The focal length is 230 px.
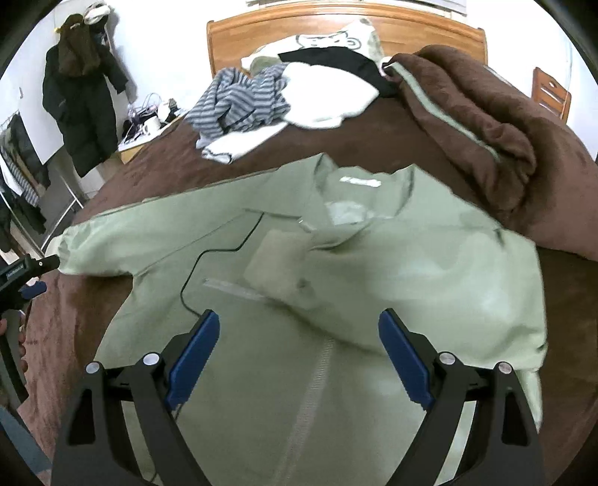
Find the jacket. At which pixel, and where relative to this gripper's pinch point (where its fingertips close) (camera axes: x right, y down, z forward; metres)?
(373, 269), offset (0.072, -0.016, 0.087)

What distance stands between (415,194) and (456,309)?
17.5cm

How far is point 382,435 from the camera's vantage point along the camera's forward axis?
14.1 centimetres

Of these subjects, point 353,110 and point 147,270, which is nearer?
point 147,270

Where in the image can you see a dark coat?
(82, 108)

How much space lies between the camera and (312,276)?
0.709 feet

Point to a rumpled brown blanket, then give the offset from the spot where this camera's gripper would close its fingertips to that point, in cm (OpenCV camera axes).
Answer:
(467,111), offset (35.4, -32.5, 19.3)

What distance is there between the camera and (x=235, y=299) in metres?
0.246

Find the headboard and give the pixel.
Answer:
(336,26)

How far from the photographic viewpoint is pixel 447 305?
0.673 feet

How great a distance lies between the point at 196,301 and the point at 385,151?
1.454ft

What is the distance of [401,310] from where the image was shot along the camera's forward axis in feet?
0.670

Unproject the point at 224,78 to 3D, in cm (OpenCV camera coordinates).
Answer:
(-19.8, -45.1, 46.4)

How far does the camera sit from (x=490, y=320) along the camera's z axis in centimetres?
17.9

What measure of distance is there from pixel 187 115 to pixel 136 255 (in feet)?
1.194

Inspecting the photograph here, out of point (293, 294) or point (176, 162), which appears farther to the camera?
point (176, 162)

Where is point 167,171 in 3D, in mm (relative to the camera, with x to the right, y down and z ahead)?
(-321, -188, 477)

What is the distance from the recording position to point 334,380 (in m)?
0.184

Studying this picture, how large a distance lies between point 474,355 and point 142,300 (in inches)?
15.54

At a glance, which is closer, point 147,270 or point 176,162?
point 147,270

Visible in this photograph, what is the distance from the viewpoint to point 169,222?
13.38 inches
